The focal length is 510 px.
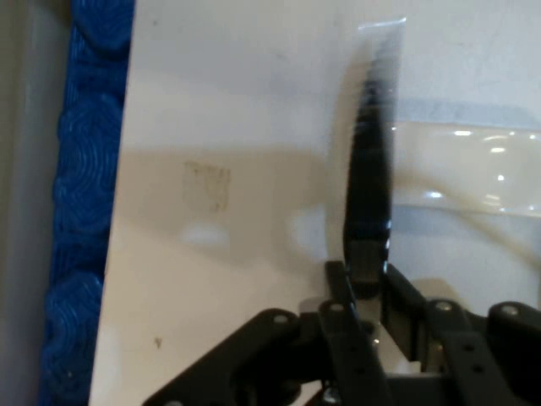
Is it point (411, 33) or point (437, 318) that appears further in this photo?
point (411, 33)

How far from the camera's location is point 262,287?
21.4cm

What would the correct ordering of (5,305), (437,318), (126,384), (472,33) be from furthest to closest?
(5,305) → (126,384) → (472,33) → (437,318)

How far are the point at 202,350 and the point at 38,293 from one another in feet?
1.078

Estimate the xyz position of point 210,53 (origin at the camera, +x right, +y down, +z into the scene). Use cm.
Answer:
(-2.4, -5.9, 20.4)

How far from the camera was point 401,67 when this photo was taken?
200 millimetres

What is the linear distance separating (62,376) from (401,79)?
16.11 inches

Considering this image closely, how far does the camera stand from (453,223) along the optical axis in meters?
0.205

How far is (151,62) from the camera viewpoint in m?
0.206

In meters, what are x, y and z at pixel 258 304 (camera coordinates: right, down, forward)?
(-0.005, 0.043, 0.215)

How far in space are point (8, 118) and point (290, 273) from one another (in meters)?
0.358

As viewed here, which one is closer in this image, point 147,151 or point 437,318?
point 437,318

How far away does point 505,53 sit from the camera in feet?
0.642

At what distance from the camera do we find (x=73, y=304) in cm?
45.1

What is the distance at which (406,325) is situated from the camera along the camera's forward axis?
0.150m

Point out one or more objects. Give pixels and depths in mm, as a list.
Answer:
- knife [371, 151]: 151 mm

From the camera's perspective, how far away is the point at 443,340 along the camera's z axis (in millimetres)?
113

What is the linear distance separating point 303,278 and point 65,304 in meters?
0.313
